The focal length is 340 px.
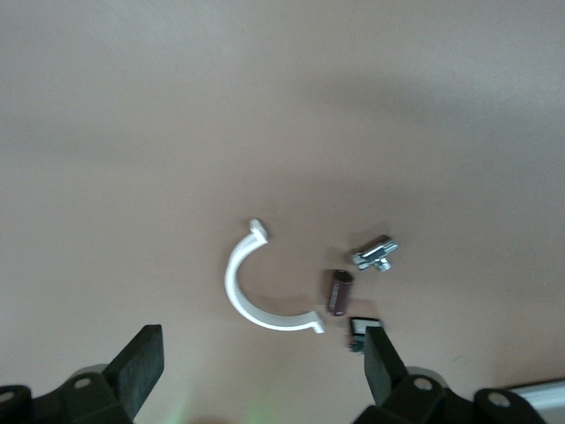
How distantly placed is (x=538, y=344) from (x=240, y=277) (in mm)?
486

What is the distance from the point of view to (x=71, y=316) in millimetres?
517

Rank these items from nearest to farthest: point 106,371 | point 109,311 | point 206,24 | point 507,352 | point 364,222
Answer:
point 106,371 < point 206,24 < point 364,222 < point 109,311 < point 507,352

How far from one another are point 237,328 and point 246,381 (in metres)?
0.118

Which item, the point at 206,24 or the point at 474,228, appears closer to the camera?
the point at 206,24

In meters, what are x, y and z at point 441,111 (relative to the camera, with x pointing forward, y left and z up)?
(0.390, -0.180, 0.119)

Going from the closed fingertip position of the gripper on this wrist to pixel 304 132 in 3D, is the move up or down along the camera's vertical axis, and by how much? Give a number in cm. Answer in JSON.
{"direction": "up", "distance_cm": 16.0}

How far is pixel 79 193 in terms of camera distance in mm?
431

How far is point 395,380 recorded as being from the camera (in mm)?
114

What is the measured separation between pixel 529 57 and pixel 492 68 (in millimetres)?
38

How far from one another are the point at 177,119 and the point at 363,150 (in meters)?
0.221

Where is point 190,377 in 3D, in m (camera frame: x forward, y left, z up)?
(0.572, 0.160, -0.272)

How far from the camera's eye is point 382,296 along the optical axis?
501 millimetres

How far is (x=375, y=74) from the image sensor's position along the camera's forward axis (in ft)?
1.224

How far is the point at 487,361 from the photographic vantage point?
0.559 meters

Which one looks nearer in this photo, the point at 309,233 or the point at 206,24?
the point at 206,24

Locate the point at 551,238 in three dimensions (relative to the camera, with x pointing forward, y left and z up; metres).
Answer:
(0.461, -0.362, -0.031)

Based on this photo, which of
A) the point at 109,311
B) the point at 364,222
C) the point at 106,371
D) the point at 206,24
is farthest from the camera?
the point at 109,311

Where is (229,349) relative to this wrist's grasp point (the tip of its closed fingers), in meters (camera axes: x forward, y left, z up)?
(0.381, 0.079, -0.151)

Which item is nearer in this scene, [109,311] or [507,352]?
[109,311]

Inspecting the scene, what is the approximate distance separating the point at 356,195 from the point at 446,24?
8.15 inches

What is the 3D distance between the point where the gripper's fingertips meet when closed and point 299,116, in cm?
28.9

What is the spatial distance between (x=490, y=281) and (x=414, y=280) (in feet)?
0.364

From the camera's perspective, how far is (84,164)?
41.5cm

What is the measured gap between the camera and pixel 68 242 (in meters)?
0.462

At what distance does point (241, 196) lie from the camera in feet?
1.424

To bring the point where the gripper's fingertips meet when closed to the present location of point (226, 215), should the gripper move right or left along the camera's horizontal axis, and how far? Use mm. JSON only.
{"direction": "left", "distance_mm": 66}
